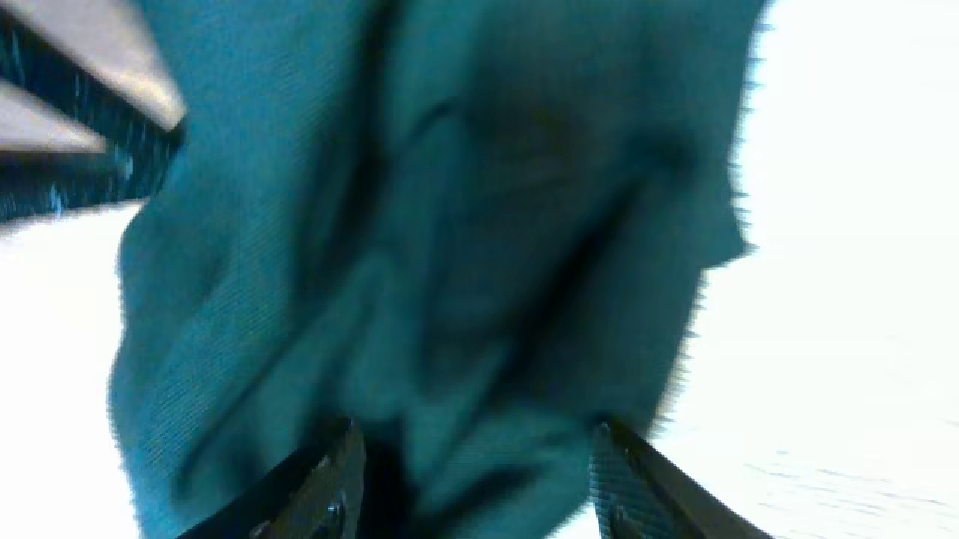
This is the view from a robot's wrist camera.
[request] Operator question: how far should I jog the arm left/right and up/down to center on the dark fabric seen at (435, 226)?
[reply] left 14 millimeters, up 17 millimeters
[request] What is the projected distance from the fingertips to the dark fabric seen at (435, 226) along the approach direction?
[reply] about 80 millimeters
